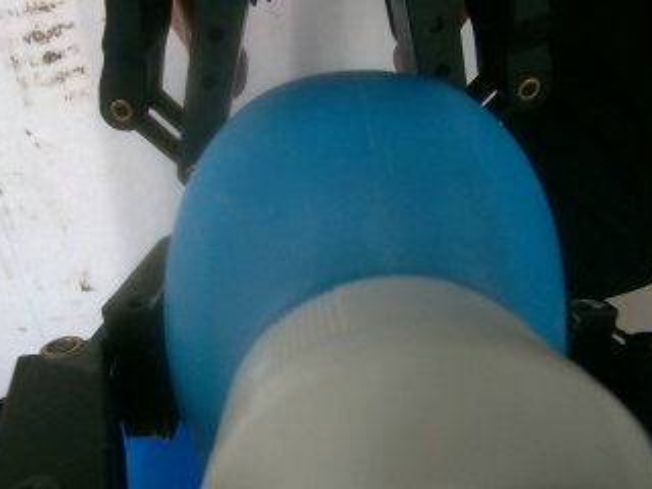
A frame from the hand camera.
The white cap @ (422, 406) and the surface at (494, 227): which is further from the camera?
the surface at (494, 227)
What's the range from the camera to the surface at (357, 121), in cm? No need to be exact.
Close to 8 cm.
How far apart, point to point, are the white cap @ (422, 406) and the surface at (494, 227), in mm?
It comes to 40 mm.
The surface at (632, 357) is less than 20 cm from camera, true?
yes
